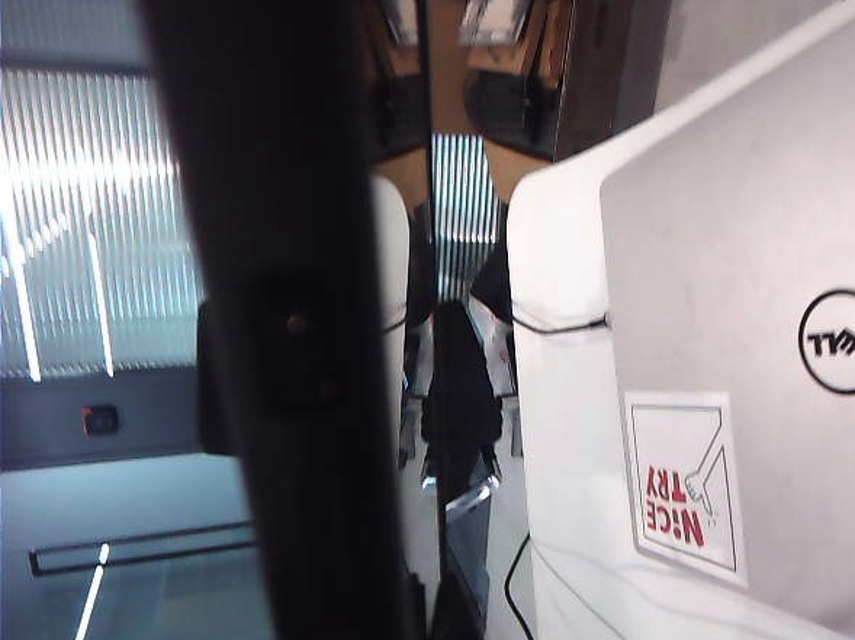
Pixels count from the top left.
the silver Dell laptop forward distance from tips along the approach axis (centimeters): 20
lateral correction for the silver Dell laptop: right
